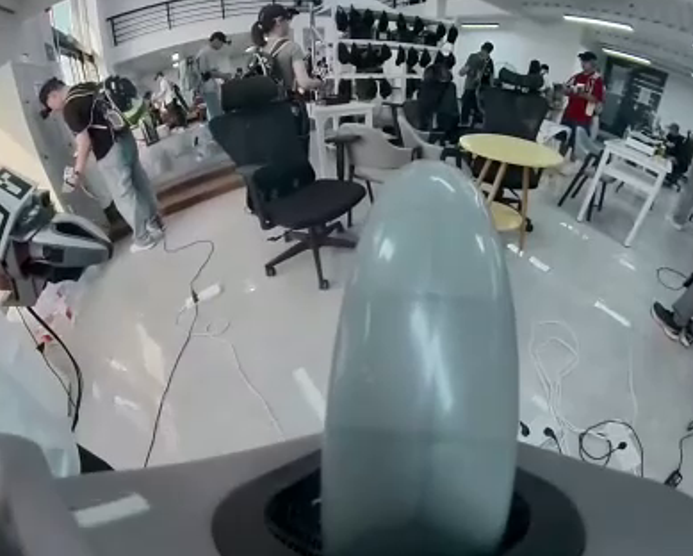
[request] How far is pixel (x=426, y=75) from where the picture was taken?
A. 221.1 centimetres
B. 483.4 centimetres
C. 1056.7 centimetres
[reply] A. 221.1 centimetres
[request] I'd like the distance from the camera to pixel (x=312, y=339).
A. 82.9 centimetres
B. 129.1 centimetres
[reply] B. 129.1 centimetres
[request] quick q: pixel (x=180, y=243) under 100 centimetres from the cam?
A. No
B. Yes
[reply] A. No
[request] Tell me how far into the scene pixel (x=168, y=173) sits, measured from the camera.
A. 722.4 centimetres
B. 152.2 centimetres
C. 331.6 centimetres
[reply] C. 331.6 centimetres
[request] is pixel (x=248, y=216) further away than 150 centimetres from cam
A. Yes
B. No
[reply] A. Yes
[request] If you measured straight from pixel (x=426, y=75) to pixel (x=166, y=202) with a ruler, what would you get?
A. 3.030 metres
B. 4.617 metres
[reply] A. 3.030 metres
